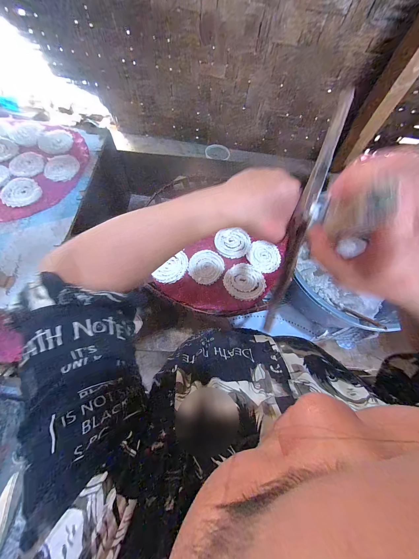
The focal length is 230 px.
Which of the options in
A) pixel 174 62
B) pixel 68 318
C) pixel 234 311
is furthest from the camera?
pixel 174 62

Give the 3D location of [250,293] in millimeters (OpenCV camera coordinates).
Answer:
(88, 29, 481)

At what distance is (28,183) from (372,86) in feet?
2.96

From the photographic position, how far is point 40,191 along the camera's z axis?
52.3 centimetres

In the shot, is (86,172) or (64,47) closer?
(86,172)

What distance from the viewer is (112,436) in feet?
0.53

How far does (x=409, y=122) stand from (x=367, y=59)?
276 millimetres

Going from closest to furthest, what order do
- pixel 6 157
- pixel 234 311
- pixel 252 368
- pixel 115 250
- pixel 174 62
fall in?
pixel 115 250
pixel 252 368
pixel 234 311
pixel 6 157
pixel 174 62

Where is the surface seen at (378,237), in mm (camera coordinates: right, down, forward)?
(116, -29, 154)

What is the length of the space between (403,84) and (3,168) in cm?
95.5

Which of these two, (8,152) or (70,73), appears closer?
(8,152)

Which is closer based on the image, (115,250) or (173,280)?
(115,250)

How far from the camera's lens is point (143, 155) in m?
0.69

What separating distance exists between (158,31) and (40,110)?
552 mm

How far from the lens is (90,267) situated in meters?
0.21

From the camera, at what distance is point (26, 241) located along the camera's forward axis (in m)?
0.47

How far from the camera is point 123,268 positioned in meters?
0.22

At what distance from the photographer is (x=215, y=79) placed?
650 mm

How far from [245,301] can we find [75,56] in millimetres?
851

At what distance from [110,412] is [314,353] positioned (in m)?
0.28

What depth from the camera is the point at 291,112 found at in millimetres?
703

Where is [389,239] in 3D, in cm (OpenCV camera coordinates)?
(12.0, -2.7, 15.0)

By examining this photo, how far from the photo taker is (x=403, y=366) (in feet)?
0.93
